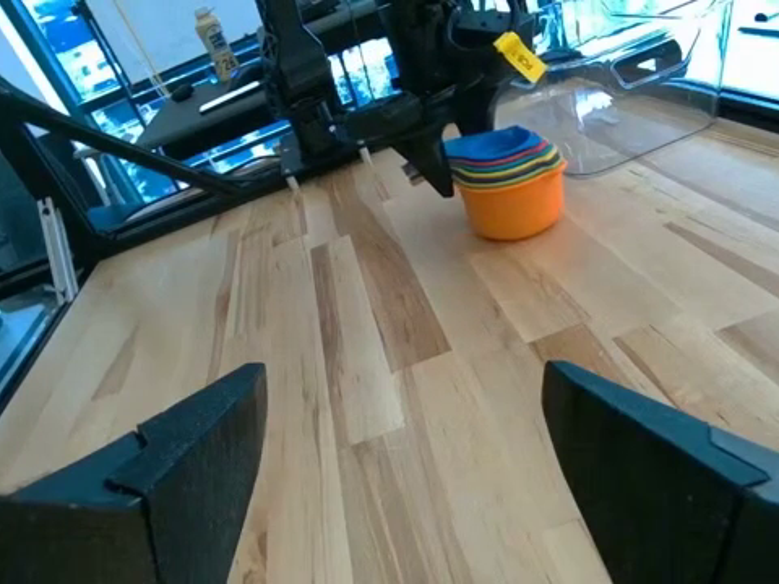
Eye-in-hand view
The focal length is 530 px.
The off-center distance of the orange cup located at 510,211 from the gripper centerline is 10.4 centimeters to the right.
Only counting the approach direction, the orange cup located at 510,211 is forward of the fingertip plane by 30.7 centimeters.
